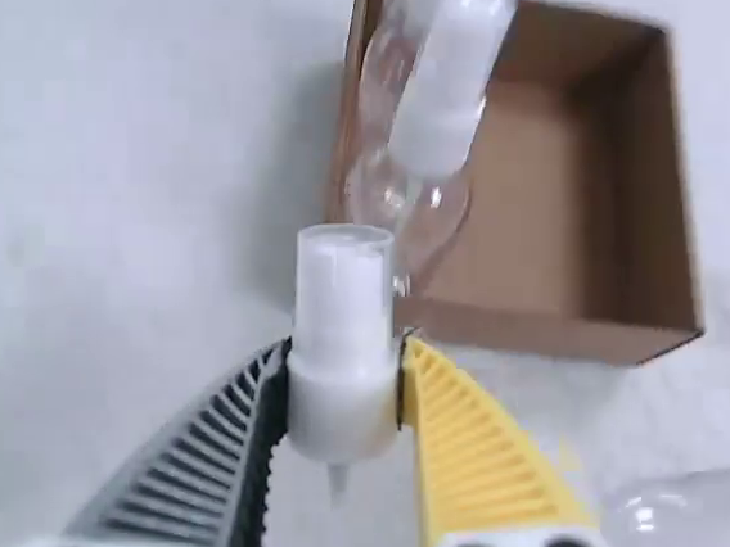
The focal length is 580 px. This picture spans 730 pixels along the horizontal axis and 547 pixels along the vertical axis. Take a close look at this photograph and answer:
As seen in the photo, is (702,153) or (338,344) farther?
(702,153)

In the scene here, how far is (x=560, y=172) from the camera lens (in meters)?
0.298

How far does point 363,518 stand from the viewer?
0.225 metres

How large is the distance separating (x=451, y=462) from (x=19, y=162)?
248 millimetres

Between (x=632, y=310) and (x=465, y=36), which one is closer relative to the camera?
(x=465, y=36)

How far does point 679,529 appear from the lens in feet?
0.790

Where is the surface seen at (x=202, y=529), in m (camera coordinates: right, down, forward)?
(-0.022, 0.035, 0.079)

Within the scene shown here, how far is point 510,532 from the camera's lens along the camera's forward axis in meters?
0.079

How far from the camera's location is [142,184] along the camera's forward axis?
0.854 ft

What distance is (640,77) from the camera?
0.298 m

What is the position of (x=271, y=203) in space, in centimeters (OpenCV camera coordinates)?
(-4.3, -3.2, 26.5)

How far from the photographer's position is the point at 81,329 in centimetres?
23.7

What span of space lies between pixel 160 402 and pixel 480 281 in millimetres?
148

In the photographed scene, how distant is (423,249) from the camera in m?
0.200

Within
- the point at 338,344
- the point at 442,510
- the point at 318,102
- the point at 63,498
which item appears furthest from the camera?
the point at 318,102

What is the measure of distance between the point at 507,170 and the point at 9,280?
233 mm

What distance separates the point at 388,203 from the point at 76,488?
0.157 metres

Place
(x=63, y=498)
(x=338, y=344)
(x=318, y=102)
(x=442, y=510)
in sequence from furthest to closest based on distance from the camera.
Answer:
(x=318, y=102) > (x=63, y=498) > (x=338, y=344) > (x=442, y=510)

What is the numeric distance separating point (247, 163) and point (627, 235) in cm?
18.5

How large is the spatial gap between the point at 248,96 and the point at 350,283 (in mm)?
202

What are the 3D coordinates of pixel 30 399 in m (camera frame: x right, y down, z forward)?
(-0.130, 0.049, 0.225)

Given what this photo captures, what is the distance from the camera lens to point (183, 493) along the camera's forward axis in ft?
0.276

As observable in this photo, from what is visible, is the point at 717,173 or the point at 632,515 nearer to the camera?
the point at 632,515
